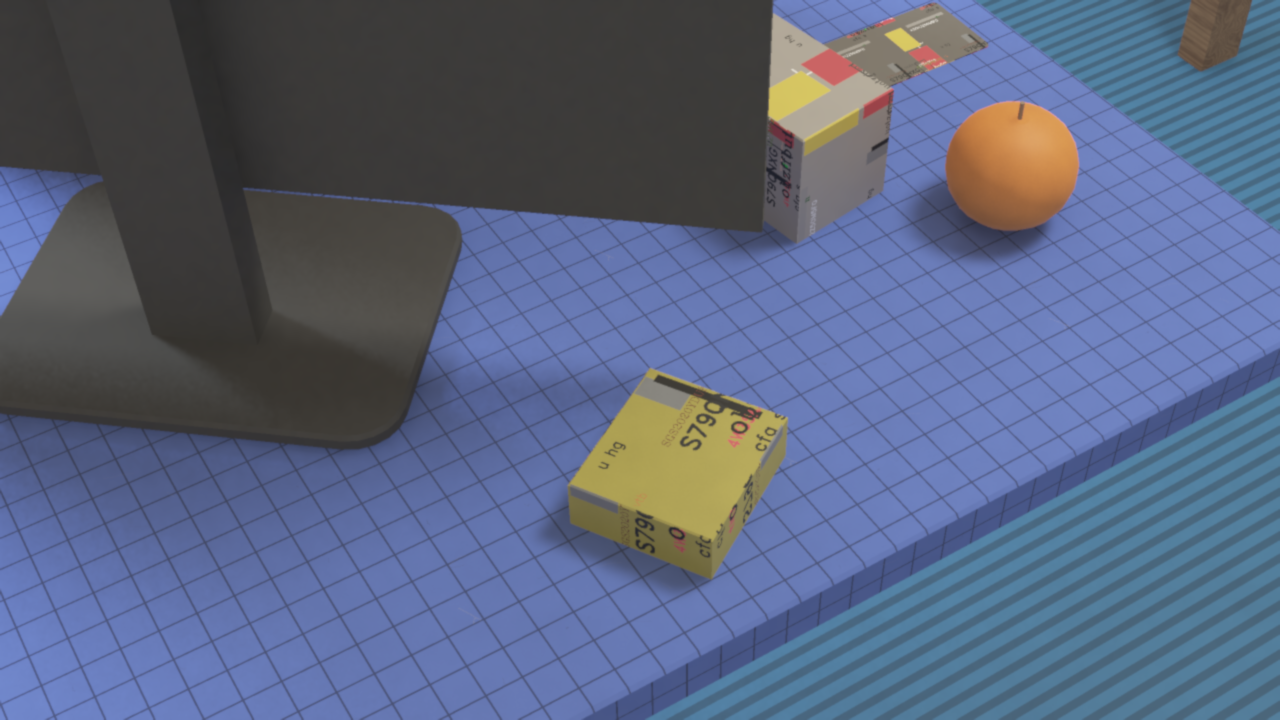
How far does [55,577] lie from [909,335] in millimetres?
422

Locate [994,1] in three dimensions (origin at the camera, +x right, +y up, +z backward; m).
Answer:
(0.491, 0.496, -2.392)

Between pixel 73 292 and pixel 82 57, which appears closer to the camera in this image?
pixel 82 57

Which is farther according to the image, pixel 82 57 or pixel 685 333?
pixel 685 333

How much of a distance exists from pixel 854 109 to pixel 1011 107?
8.4 centimetres

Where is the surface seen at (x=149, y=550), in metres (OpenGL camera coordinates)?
(-0.222, -0.086, -0.782)

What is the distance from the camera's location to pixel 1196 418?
2.817 feet

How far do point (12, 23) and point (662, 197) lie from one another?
0.299m

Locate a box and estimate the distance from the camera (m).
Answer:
[678,472], 0.771 m

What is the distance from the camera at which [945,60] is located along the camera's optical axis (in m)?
1.023

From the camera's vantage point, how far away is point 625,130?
0.758 metres

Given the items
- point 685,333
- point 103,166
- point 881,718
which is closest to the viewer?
point 103,166

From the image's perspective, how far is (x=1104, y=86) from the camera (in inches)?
88.80

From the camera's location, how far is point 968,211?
2.960 feet

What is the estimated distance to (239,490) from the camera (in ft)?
2.643

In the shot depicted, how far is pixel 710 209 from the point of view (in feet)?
2.571

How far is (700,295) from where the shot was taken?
890 mm

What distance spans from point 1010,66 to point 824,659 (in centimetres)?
78.1
